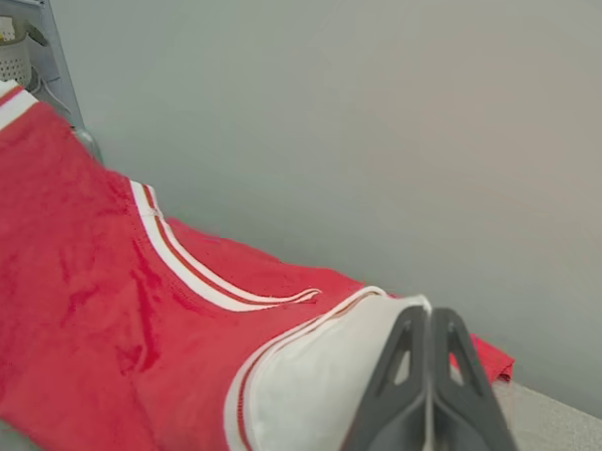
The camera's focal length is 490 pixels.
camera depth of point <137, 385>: 27.0cm
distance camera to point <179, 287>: 32.3cm
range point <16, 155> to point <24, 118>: 2.3cm
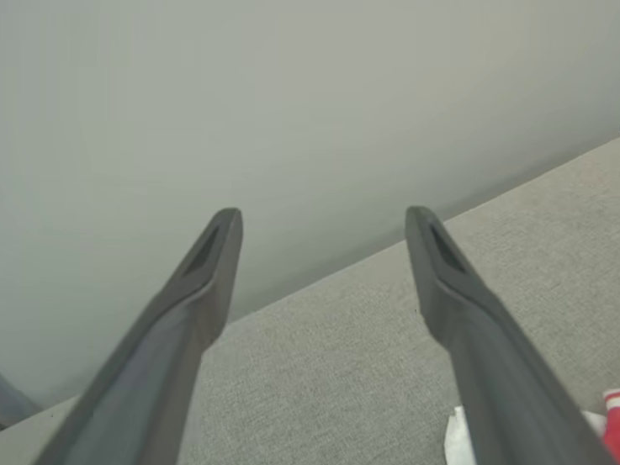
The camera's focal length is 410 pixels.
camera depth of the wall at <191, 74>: 41.2cm
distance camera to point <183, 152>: 46.1cm
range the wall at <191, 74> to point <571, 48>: 54.5cm
